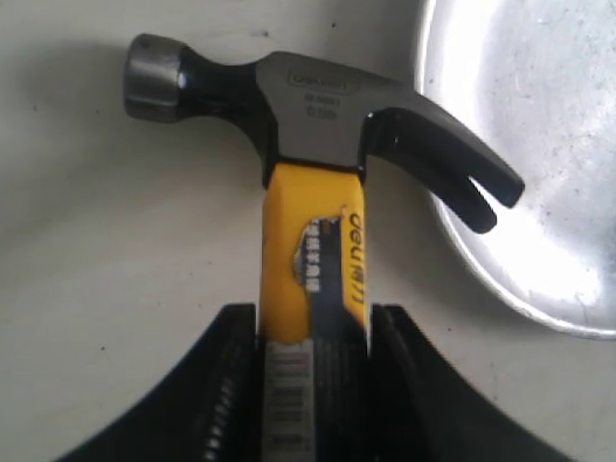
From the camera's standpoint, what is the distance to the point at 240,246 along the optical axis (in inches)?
7.57

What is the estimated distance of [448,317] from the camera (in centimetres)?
22.1

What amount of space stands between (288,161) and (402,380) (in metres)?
0.047

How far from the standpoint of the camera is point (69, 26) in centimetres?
16.1

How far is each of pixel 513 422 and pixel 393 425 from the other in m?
0.021

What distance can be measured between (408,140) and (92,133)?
93mm

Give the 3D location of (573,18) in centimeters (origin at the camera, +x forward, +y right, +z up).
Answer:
(19.7, 9.2, 7.4)

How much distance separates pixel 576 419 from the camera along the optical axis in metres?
0.253

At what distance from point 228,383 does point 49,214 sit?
0.112 m

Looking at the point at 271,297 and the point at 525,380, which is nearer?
the point at 271,297

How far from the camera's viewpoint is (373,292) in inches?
8.27

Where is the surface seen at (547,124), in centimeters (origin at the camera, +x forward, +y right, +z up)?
(20.7, 8.7, 3.9)

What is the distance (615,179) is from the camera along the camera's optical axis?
22.2 cm

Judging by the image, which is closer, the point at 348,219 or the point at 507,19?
the point at 348,219

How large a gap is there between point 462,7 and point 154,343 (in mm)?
148

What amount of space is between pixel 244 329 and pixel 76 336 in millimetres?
105

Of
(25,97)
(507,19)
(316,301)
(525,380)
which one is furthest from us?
(525,380)

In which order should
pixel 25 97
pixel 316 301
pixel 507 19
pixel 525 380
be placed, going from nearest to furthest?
pixel 316 301
pixel 25 97
pixel 507 19
pixel 525 380

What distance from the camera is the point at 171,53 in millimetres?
136

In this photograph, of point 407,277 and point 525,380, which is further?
point 525,380

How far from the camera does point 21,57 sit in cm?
16.0

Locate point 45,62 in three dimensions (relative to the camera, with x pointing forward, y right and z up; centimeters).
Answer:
(16.2, -7.4, 4.8)

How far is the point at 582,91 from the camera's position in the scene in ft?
0.680
